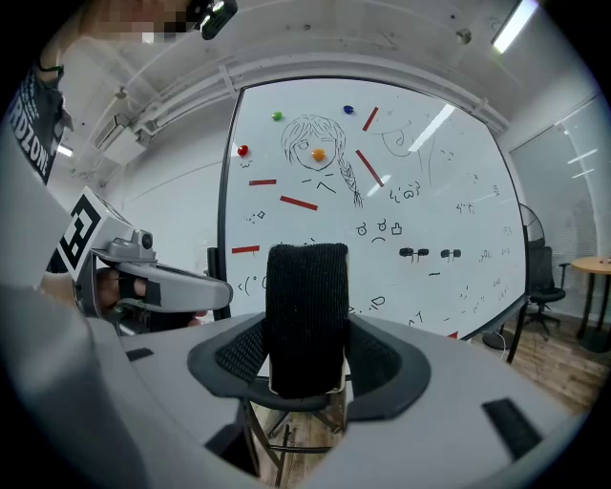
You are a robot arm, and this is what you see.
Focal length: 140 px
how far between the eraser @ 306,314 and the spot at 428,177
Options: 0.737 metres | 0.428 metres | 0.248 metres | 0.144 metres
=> 0.428 metres
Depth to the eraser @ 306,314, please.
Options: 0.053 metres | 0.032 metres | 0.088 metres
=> 0.088 metres
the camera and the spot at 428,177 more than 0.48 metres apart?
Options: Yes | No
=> No
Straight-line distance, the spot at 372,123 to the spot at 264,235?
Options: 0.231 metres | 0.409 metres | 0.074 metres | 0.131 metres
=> 0.409 metres
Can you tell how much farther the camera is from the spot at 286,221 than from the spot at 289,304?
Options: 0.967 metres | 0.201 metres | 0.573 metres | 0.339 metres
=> 0.201 metres
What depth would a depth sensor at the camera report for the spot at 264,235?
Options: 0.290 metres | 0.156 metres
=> 0.290 metres
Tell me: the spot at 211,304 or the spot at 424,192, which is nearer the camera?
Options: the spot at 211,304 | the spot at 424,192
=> the spot at 211,304
